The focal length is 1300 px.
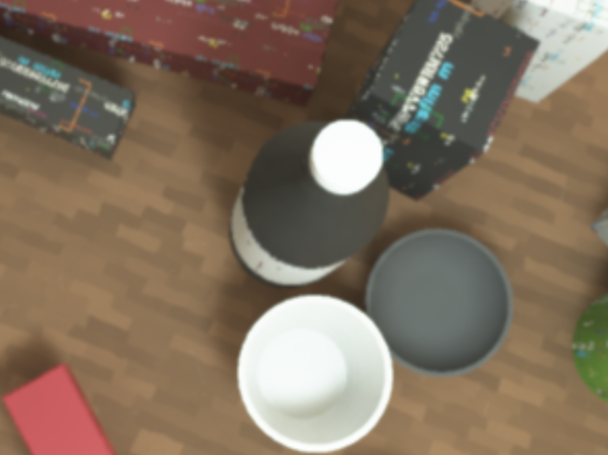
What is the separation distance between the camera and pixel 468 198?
890 millimetres

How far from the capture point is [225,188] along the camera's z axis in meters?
0.87

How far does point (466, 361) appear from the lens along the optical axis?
2.812ft

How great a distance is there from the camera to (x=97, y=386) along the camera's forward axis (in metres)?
0.85

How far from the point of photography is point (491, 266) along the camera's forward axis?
2.831ft

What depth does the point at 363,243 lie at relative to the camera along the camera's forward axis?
68.6 centimetres

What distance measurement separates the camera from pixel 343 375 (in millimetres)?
863
